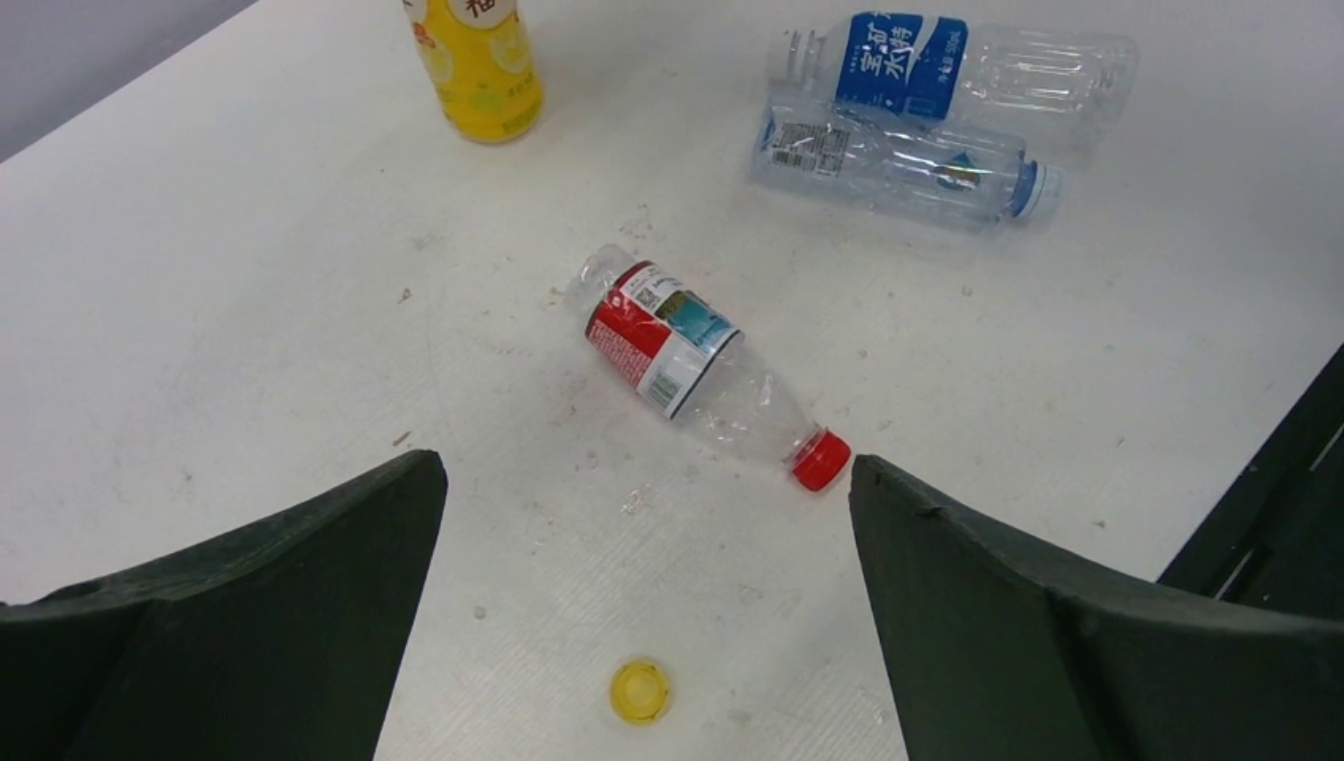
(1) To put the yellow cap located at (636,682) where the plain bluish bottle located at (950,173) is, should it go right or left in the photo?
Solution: right
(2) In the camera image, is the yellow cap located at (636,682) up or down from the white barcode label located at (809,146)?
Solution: down
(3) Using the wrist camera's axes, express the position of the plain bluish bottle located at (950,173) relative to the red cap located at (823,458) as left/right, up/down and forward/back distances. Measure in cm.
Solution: right: 8.5 centimetres; up: 16.4 centimetres; forward: 4.4 centimetres
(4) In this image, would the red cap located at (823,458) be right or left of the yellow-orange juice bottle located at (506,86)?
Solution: right
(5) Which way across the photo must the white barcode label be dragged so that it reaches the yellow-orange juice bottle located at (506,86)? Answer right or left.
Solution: left
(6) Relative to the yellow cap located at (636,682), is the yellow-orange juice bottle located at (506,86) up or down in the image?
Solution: up
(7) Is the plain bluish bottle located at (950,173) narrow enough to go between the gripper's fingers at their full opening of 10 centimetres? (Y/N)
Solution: Y
